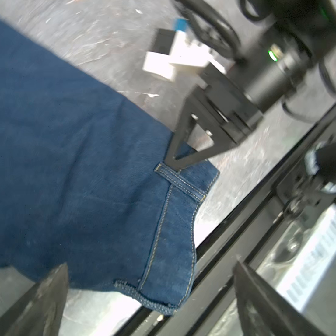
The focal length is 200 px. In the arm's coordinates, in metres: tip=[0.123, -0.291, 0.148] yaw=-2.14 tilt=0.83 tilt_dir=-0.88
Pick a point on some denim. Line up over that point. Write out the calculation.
Denim: pixel (161, 271)
Going straight down, the gripper lands at: (112, 246)
Offset right in the picture ~ 0.044 m
Offset up in the picture ~ -0.021 m
Picture right, in the arm's axes = (cos(yaw), sin(yaw)) = (cos(-2.14), sin(-2.14)) = (-0.539, -0.842)
Picture up, in the arm's axes = (-sin(yaw), cos(yaw)) = (0.842, -0.539)
Move = offset right * picture right + offset up * picture up = 0.044 * (-0.539, -0.842) + (-0.021) * (0.842, -0.539) = (-0.041, -0.026) m
Goal = tip + move = (0.123, -0.291) + (-0.041, -0.026) = (0.082, -0.317) m
Distance to move = sqrt((-0.041)**2 + (-0.026)**2) = 0.049 m
Already lined up (within 0.02 m)? 0.049 >= 0.02, so no
